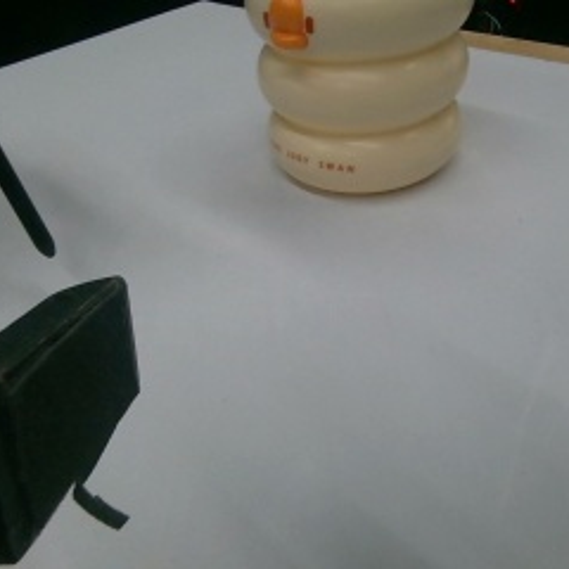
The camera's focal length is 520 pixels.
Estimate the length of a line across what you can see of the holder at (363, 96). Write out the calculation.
Physical size ≈ 8.9 cm
Edges: (264, 97), (456, 97)
Size in the image = 456 - 264 = 192 px
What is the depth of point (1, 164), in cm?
18.6
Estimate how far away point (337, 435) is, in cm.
16.1
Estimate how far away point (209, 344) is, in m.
0.192
